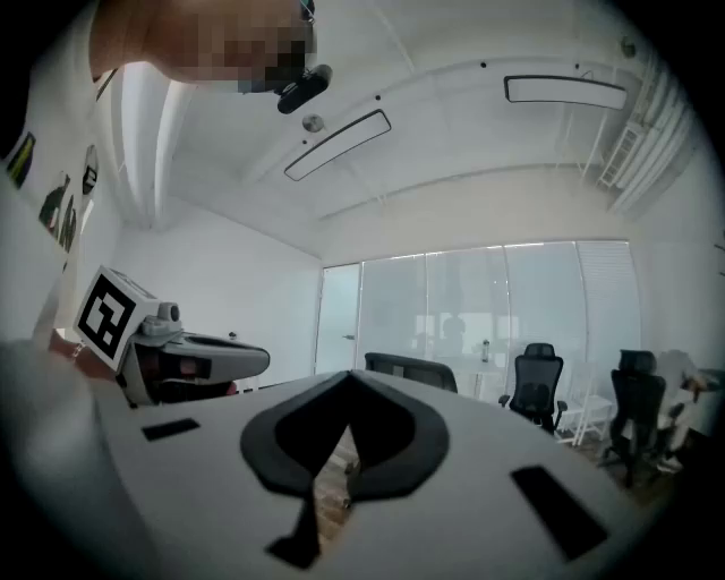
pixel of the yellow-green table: not in this picture
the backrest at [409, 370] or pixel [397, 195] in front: the backrest at [409, 370]
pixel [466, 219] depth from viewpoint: 2.25 m
